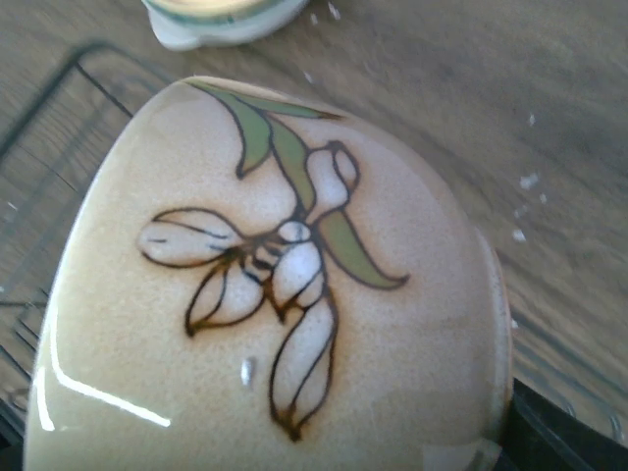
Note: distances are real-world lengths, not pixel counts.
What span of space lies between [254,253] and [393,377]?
0.097ft

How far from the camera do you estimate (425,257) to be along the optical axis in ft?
0.226

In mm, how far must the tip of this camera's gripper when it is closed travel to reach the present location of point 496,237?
251

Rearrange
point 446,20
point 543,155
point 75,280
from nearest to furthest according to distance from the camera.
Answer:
1. point 75,280
2. point 543,155
3. point 446,20

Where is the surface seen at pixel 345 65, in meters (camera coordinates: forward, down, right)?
(0.346, -0.154, 0.031)

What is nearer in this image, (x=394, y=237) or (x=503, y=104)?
(x=394, y=237)

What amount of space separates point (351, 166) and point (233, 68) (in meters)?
0.334

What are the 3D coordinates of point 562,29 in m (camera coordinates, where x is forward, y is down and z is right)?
(0.322, -0.174, 0.213)

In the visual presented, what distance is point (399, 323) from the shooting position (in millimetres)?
63

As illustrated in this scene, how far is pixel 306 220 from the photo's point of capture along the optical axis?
0.066 m

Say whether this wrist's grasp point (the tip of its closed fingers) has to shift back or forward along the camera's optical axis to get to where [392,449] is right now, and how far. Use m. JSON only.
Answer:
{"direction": "back", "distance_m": 0.037}

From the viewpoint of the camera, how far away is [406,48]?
34.0 centimetres

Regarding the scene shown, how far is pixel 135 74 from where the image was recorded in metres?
0.378

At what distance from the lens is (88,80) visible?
386 mm

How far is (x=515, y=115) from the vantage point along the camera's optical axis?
315mm

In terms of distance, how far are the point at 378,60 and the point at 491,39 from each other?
98mm

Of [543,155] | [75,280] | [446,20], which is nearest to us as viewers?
[75,280]

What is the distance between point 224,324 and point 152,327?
10mm

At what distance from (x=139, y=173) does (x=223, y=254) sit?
0.83 inches

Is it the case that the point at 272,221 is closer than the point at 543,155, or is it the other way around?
the point at 272,221

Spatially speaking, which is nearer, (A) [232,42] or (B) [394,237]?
(B) [394,237]

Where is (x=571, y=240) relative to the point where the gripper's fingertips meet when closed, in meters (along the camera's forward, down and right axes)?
(0.196, -0.030, 0.197)

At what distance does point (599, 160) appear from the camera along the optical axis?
11.74 inches

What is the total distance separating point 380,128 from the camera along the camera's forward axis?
33.0 centimetres

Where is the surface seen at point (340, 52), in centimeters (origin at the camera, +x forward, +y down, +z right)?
(34.9, -16.8, 2.6)

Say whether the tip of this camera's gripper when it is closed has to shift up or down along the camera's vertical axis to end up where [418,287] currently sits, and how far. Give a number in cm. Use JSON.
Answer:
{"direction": "up", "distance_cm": 2.5}
